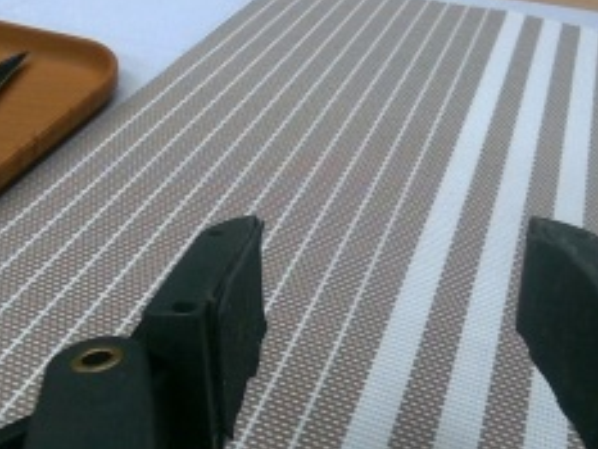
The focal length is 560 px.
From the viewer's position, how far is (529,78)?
0.941 feet

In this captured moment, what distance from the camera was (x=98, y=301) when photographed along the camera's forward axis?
18.3 cm

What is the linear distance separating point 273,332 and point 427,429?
2.14 inches

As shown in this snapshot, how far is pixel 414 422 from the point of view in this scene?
0.489ft

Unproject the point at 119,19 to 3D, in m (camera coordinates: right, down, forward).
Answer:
(-0.102, -0.118, 0.334)

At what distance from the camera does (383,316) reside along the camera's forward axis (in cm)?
17.6

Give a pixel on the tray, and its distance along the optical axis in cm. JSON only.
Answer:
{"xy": [50, 80], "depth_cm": 27.6}

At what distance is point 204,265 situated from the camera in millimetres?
85

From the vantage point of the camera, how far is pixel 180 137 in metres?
0.248

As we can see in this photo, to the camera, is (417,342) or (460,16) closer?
(417,342)

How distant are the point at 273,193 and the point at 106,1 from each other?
210 mm

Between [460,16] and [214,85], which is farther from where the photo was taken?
[460,16]

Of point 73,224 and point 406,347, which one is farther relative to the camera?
point 73,224

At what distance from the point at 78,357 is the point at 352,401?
0.329ft

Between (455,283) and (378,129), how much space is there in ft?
0.307

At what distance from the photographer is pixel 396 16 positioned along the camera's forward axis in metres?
0.339

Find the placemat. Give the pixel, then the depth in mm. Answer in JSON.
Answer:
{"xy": [447, 132], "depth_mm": 252}

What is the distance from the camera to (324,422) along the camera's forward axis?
150 millimetres

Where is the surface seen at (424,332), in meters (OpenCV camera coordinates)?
(0.039, 0.034, 0.171)
